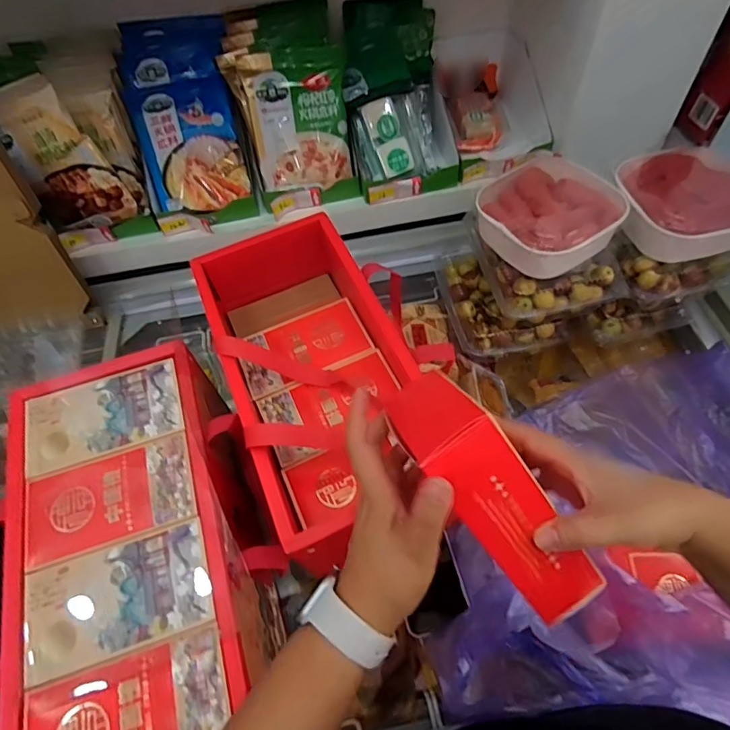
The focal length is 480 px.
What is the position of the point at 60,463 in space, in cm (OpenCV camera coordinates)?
(-31.2, 10.1, 49.5)

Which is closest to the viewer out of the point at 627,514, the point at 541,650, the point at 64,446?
the point at 627,514

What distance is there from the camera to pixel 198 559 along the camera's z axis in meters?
0.444

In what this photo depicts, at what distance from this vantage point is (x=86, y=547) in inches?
18.11

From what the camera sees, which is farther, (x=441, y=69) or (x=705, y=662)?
(x=441, y=69)

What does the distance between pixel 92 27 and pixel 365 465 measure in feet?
3.019

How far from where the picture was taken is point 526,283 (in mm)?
654

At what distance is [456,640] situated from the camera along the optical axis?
1.757 feet

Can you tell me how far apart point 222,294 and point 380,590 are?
0.506 m

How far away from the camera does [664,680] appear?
52.7 centimetres

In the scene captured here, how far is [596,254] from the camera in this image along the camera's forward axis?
66.4 centimetres

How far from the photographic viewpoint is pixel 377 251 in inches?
34.43

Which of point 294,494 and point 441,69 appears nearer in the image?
point 294,494

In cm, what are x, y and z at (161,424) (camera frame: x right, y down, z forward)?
(-21.6, 6.4, 51.4)

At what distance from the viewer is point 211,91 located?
824 millimetres

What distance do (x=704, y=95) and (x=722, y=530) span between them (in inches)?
33.95

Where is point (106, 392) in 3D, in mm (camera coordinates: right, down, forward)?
(-285, 30, 532)

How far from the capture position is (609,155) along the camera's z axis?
84.2cm

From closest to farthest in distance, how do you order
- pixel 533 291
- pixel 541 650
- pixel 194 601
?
pixel 194 601 → pixel 541 650 → pixel 533 291

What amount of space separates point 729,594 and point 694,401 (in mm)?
427

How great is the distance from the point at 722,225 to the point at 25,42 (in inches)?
43.53

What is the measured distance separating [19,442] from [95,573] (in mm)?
174

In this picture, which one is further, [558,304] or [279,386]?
[558,304]
